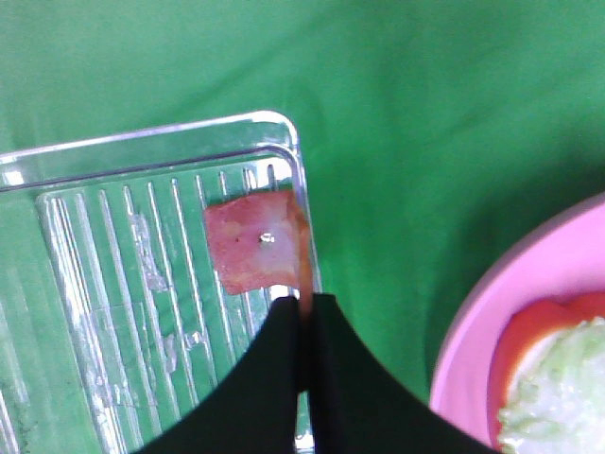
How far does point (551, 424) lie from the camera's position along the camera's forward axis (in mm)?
190

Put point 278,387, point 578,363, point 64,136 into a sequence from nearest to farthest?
point 278,387
point 578,363
point 64,136

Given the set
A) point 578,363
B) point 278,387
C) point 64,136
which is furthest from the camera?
point 64,136

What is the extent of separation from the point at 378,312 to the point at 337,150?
75mm

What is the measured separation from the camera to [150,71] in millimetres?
198

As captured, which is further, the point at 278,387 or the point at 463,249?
the point at 463,249

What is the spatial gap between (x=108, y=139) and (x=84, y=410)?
0.13 m

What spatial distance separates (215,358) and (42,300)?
86 mm

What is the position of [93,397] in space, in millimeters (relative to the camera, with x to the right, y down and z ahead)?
(-102, 94, 231)

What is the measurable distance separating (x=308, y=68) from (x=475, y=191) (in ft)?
0.28

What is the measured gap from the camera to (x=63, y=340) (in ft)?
0.74

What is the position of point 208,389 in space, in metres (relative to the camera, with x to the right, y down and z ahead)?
(-0.044, 0.087, 0.224)

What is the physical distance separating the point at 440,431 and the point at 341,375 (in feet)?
0.07

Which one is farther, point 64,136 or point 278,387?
point 64,136

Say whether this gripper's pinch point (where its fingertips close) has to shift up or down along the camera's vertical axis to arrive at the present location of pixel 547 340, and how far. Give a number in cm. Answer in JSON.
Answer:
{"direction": "down", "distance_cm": 2.1}

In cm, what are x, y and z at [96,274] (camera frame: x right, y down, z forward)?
(-9.4, 3.2, 21.8)

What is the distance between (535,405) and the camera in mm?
189

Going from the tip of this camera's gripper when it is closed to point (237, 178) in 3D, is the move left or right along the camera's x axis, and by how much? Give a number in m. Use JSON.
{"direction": "left", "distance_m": 0.027}

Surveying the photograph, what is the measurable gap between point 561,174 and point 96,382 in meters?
0.23

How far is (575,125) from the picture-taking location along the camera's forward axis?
0.19m

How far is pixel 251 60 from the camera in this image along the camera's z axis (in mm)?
193

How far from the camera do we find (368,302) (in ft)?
0.69

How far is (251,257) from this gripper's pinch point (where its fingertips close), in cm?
8.9

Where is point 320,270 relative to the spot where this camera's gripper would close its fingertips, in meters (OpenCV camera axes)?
(0.009, -0.003, 0.088)

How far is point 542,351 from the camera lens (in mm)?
185

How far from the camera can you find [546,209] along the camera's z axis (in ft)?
0.64

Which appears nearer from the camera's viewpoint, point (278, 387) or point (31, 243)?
point (278, 387)
